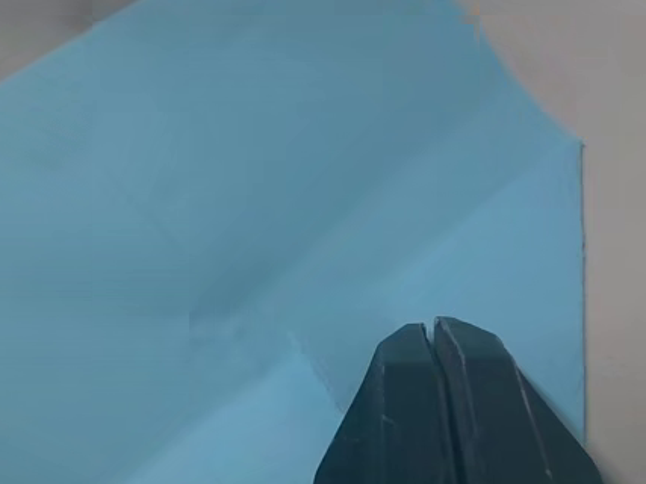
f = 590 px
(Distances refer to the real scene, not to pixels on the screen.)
### What is the direct line distance between the point at column 256, row 283 and the point at column 500, row 79?
0.065m

### Could you work out the distance between the point at column 263, row 369 and the point at column 630, row 256?
0.068m

### Distance of the point at column 568, row 230 relative to the point at column 472, row 20?
0.056m

